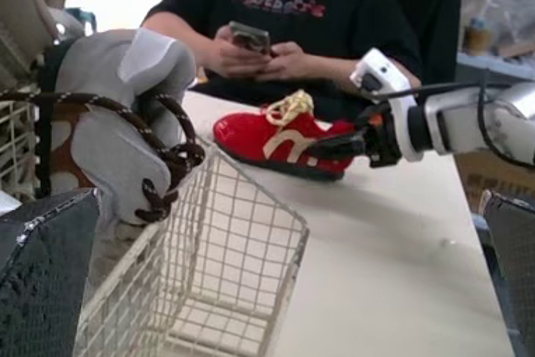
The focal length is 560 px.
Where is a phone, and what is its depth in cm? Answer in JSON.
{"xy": [249, 38], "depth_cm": 105.3}
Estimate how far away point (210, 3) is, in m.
1.324
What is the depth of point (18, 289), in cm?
6.8
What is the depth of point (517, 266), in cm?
9.1
